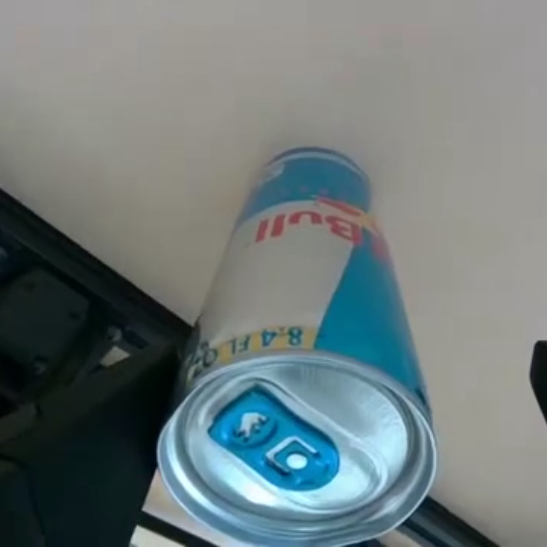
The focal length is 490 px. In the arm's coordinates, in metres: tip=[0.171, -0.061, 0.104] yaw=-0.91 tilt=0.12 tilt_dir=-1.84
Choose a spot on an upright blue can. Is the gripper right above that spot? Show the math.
Upright blue can: at (306, 397)
Where the gripper would land: (356, 364)
Error right in the image ≈ -0.012 m
Error up in the image ≈ 0.001 m
Image right, in the arm's axes = (cos(yaw), sin(yaw)) = (cos(-0.91), sin(-0.91)) = (0.614, -0.790)
Image up, in the arm's axes = (-sin(yaw), cos(yaw)) = (0.790, 0.614)
Move = error right · image right + error up · image up = -0.012 · (0.614, -0.790) + 0.001 · (0.790, 0.614) = (-0.007, 0.010) m
Target = tip + move = (0.171, -0.061) + (-0.007, 0.010) = (0.164, -0.051) m
Distance to move = √((-0.007)² + 0.010²) = 0.012 m
Lined up (within 0.02 m)? 0.012 < 0.02, so yes
